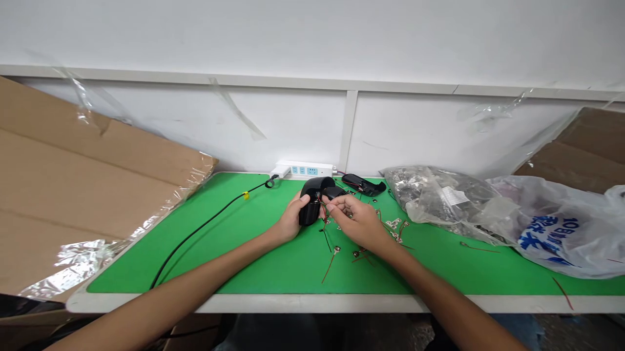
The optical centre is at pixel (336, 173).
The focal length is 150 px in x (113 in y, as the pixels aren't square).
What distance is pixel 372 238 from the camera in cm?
24.4

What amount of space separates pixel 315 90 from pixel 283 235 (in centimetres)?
39.7

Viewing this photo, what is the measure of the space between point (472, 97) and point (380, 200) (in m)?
0.394

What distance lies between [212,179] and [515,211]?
33.38 inches

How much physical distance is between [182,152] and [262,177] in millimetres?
204

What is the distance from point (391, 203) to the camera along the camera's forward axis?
0.429m

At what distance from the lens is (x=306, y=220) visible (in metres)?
0.304

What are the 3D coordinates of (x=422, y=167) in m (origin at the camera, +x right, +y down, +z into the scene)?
(0.268, -0.026, 0.480)

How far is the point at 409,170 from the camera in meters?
0.471

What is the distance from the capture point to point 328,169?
0.478m

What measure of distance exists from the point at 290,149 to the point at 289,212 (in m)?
0.285

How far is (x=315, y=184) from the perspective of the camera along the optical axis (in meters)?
0.285

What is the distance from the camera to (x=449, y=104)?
1.223 feet

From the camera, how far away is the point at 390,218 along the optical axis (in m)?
0.383

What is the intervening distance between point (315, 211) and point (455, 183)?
0.392 m

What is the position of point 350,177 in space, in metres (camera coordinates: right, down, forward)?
(0.043, 0.013, 0.478)

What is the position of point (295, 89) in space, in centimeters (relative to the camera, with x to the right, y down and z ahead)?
(-9.0, -24.6, 33.9)

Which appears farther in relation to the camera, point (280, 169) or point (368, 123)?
point (280, 169)

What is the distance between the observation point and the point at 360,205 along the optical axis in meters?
0.273

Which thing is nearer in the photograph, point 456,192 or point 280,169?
point 456,192
